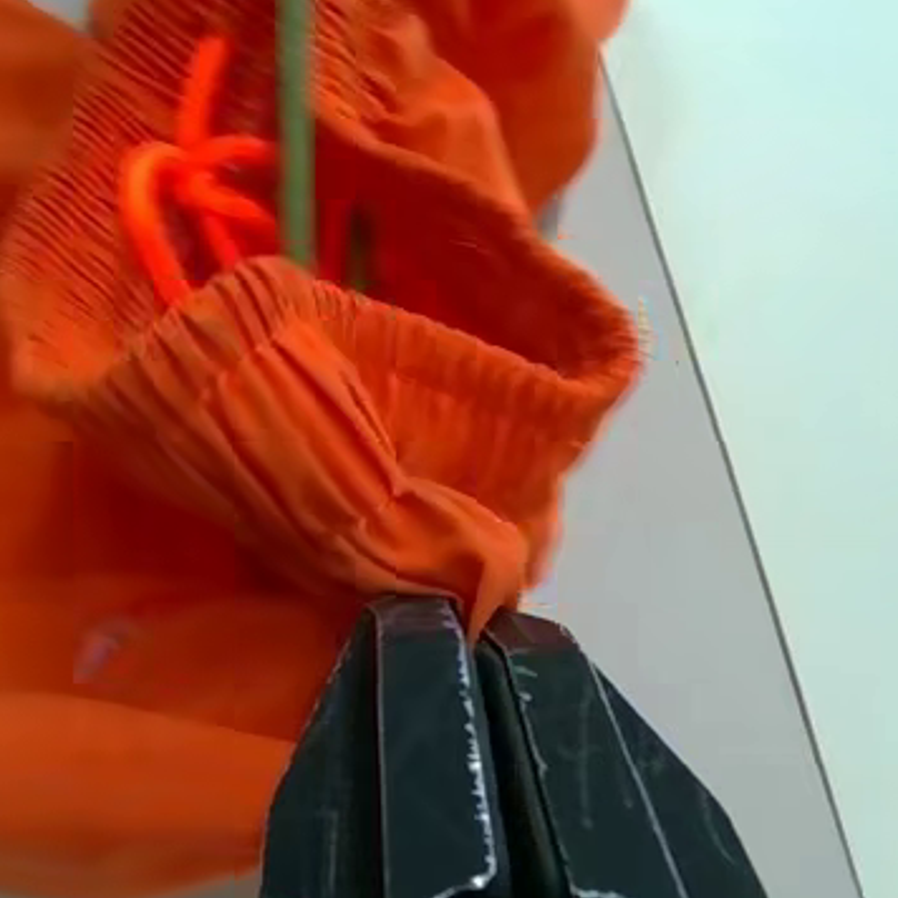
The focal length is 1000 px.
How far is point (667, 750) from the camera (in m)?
0.069
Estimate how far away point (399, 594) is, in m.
0.088
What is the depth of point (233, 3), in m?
0.133
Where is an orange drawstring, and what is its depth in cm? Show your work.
Location: (185, 170)
Opposite edges: (120, 204), (259, 138)
Apparent size = √((259 − 120)² + (204 − 138)²) = 154 px
True size ≈ 2.0 cm
Distance = focal length × true size ÷ apparent size = 1000 × 2.0 ÷ 154 = 13.0 cm
